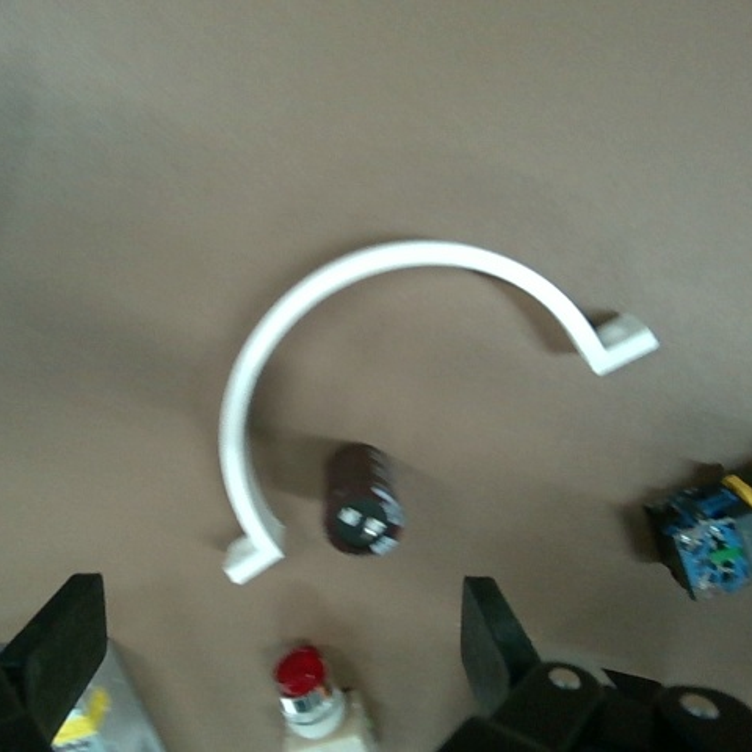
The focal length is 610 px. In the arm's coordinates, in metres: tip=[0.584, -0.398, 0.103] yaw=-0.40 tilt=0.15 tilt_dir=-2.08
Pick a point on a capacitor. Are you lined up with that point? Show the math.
Capacitor: at (364, 516)
Going straight down, the gripper lands at: (301, 466)
Offset right in the image ≈ 0.025 m
Offset up in the image ≈ -0.001 m
Image right, in the arm's axes = (cos(yaw), sin(yaw)) = (cos(-0.40), sin(-0.40)) = (0.921, -0.389)
Image up, in the arm's axes = (-sin(yaw), cos(yaw)) = (0.389, 0.921)
Move = offset right × image right + offset up × image up = 0.025 × (0.921, -0.389) + (-0.001) × (0.389, 0.921) = (0.023, -0.011) m
Goal = tip + move = (0.584, -0.398) + (0.023, -0.011) = (0.607, -0.409) m
Length of the move = √(0.023² + (-0.011)²) = 0.025 m
Lined up (within 0.02 m)? 0.025 ≥ 0.02, so no
